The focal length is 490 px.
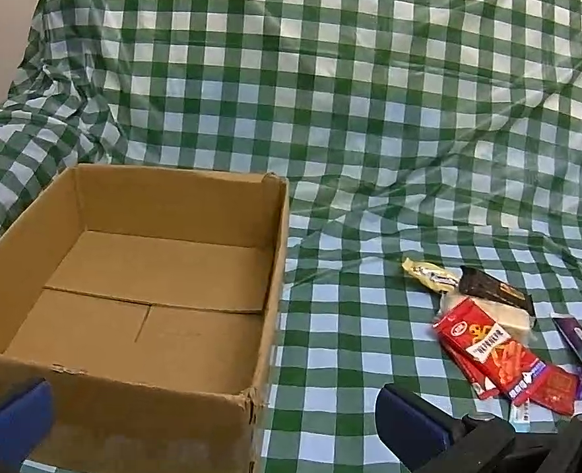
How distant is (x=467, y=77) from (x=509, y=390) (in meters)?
0.511

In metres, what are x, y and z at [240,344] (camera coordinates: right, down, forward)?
(-0.050, 0.109, 0.489)

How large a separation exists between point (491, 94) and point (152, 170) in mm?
558

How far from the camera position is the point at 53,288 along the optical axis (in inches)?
20.87

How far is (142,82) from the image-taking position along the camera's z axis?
77.4cm

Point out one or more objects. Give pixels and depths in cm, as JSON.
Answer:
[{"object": "open-topped brown cardboard box", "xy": [115, 328], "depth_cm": 49.2}, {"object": "yellow-white wrapper", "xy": [429, 274], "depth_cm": 61.3}, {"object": "red packet", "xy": [501, 358], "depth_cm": 49.7}, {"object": "black packet", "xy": [495, 289], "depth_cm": 59.2}]

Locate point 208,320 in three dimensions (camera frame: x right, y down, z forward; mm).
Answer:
(-87, 89, 516)

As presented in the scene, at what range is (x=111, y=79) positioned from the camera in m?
0.770

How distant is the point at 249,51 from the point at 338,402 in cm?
55.9

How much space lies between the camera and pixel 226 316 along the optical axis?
20.57 inches

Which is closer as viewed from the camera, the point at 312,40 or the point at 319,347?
the point at 319,347

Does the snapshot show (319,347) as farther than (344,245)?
No

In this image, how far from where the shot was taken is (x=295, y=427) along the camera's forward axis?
0.437m

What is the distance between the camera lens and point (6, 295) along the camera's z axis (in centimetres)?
44.2

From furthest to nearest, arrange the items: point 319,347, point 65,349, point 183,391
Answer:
point 319,347
point 65,349
point 183,391

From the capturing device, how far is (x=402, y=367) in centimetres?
50.9

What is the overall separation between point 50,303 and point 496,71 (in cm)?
75.5

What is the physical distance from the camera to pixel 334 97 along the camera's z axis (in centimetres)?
77.4
